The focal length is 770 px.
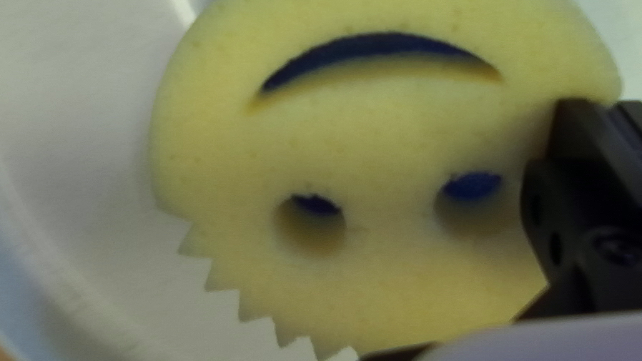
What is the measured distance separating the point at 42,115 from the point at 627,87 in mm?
154

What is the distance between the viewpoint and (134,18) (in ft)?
0.624

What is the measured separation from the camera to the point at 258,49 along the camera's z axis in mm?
149

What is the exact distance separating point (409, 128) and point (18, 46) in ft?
0.345

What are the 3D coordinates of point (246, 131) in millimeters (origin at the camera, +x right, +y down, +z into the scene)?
(-16, -10, 158)

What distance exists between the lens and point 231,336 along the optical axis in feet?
0.785

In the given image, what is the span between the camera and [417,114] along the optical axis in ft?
0.506

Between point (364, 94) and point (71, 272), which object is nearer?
point (364, 94)

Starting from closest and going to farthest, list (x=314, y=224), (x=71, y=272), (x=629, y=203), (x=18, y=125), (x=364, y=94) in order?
(x=629, y=203) → (x=364, y=94) → (x=314, y=224) → (x=18, y=125) → (x=71, y=272)

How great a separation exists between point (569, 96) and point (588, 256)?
48 millimetres

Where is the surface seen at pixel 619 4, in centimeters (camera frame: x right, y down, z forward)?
(7.3, -4.3, 18.9)

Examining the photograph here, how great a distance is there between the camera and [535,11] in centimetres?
14.2

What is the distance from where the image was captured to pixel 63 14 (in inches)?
7.45

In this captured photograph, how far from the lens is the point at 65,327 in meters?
0.227

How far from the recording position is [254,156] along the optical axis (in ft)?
0.527

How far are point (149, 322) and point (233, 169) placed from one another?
9.4cm

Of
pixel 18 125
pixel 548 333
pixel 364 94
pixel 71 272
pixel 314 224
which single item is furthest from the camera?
pixel 71 272

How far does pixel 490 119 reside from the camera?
0.506 ft

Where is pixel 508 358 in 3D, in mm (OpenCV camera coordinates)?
(18, 18, 77)

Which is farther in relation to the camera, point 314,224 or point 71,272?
point 71,272

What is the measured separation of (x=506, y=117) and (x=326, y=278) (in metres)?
0.055

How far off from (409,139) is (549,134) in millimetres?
28
